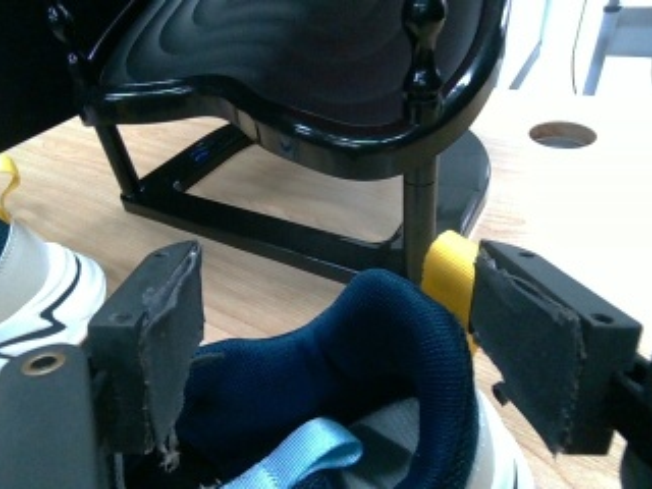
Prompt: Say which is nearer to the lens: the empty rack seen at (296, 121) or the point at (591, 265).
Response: empty rack seen at (296, 121)

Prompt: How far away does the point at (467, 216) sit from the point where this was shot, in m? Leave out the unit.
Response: 0.291

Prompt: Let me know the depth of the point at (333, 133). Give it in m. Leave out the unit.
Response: 0.197

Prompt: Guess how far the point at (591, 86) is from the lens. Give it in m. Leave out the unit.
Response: 1.518

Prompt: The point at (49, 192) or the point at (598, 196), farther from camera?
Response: point at (49, 192)

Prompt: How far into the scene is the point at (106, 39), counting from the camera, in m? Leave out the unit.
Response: 0.317

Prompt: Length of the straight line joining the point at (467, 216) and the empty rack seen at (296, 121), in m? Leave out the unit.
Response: 0.141

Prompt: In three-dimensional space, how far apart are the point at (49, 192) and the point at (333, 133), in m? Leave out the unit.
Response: 0.340

